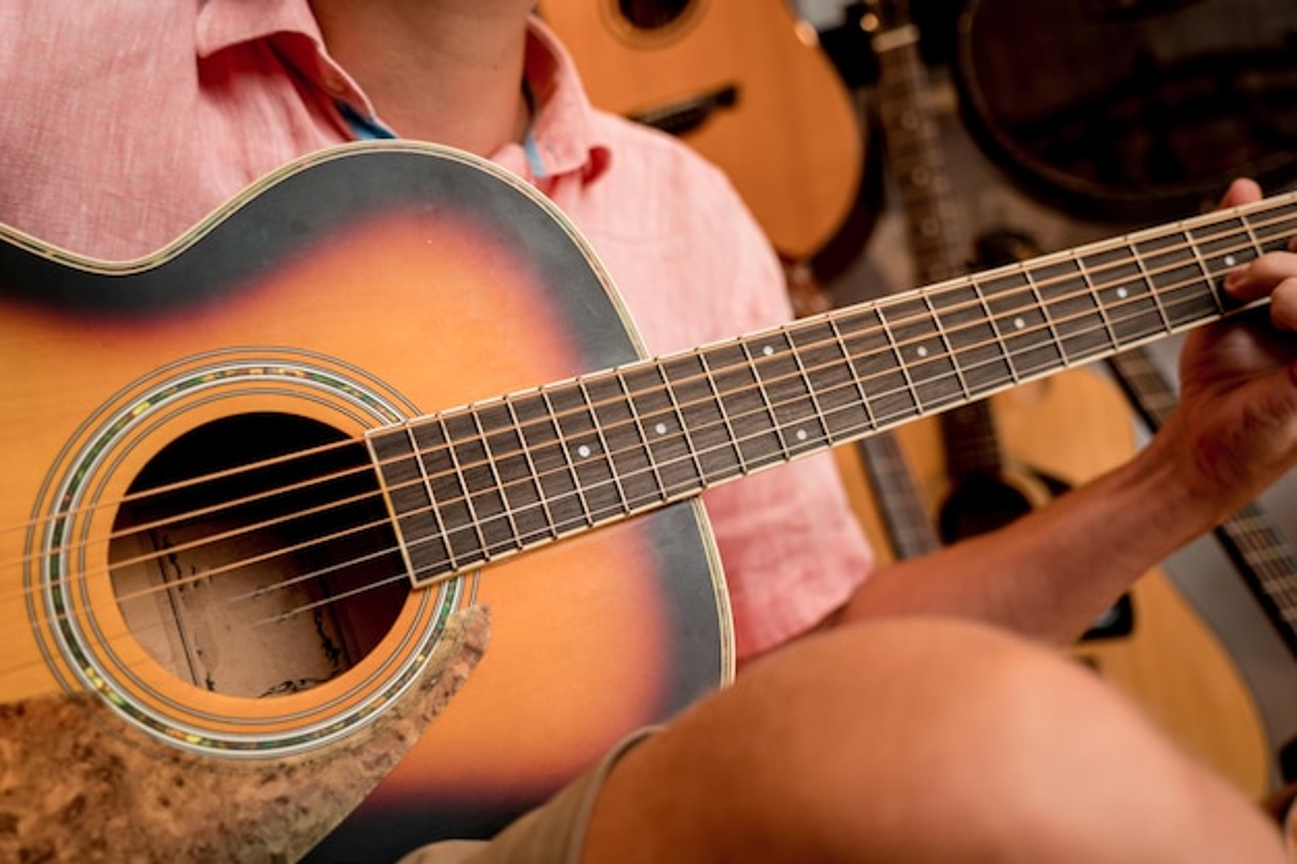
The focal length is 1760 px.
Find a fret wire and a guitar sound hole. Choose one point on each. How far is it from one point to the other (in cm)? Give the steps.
Fret wire: pixel (498, 487), depth ≈ 69.2 cm
Guitar sound hole: pixel (257, 556), depth ≈ 69.8 cm
Offset in the image plane ≈ 9.9 cm
Depth offset = 69.8 − 69.2 = 0.6 cm
Straight-line distance = √(offset in the image plane² + depth offset²) = √(9.9² + 0.6²) = 9.9 cm
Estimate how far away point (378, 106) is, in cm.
80.6
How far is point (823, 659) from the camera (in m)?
0.533
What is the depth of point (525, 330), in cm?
72.0
